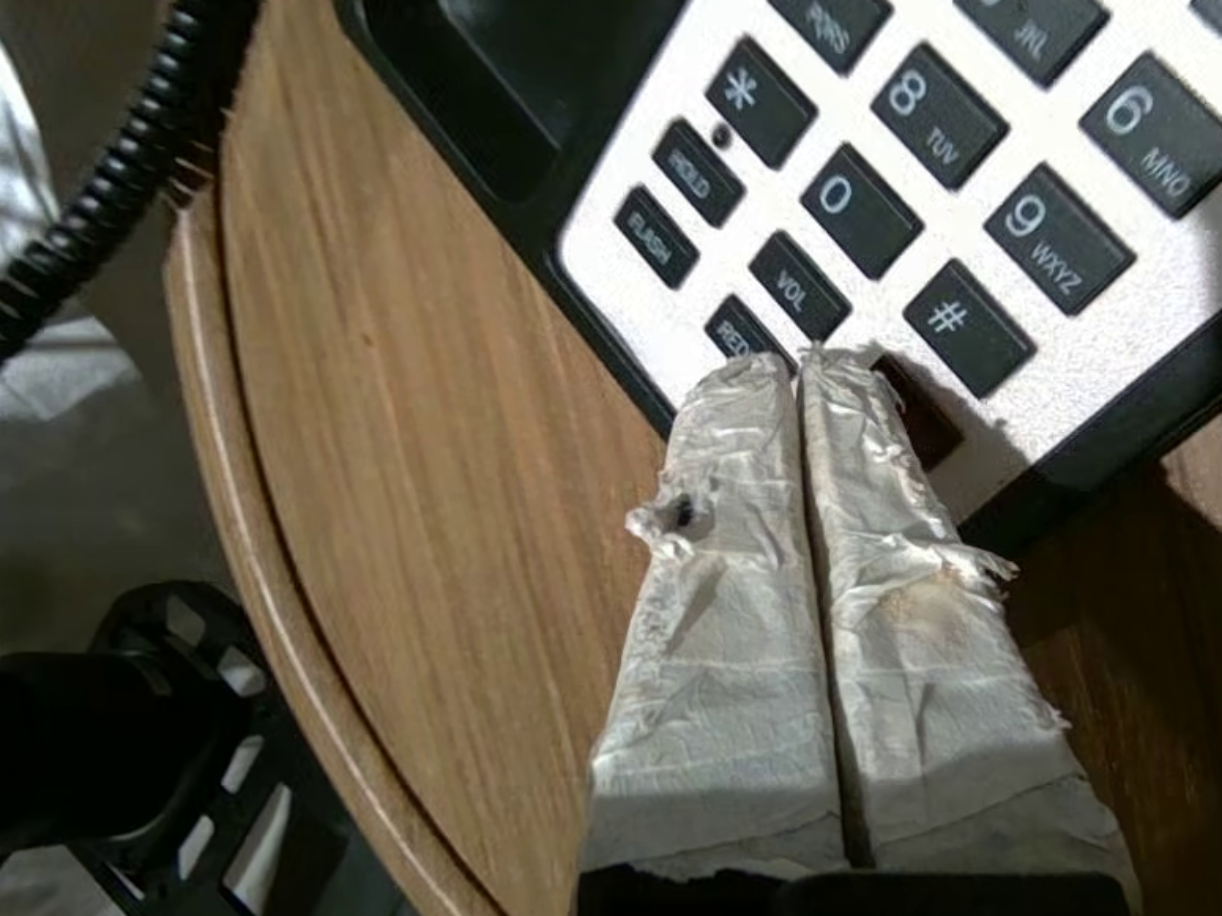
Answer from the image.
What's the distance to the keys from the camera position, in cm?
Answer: 11.5
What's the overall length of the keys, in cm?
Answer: 1.5
